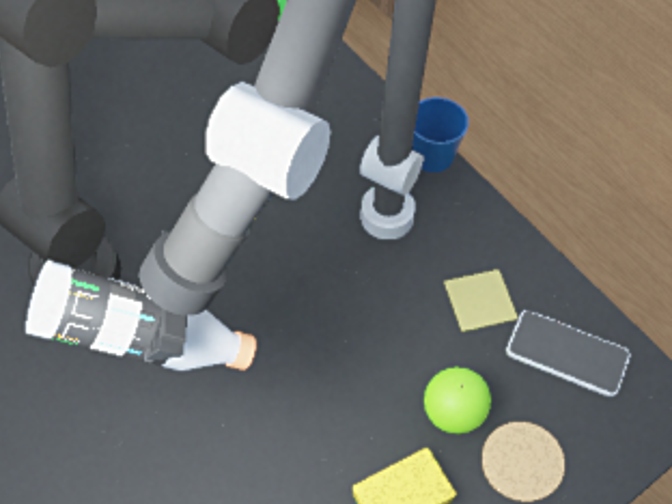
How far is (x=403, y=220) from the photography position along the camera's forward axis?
1.144m

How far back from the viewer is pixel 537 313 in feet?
3.627

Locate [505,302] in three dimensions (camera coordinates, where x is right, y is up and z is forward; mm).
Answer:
(222, -66, 1112)

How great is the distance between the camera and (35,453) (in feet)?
3.295

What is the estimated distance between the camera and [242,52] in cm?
96.6

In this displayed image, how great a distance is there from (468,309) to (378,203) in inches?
7.16

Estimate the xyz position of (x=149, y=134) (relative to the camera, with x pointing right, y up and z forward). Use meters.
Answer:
(-0.265, 0.165, 1.267)

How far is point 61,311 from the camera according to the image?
63.1 centimetres

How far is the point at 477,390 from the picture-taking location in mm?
971

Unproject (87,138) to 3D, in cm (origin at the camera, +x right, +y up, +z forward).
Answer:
(-35.2, 15.8, 126.2)

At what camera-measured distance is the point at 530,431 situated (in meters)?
1.011

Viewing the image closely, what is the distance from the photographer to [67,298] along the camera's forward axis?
2.078 ft

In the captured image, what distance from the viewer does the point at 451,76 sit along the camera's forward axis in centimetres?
237.9
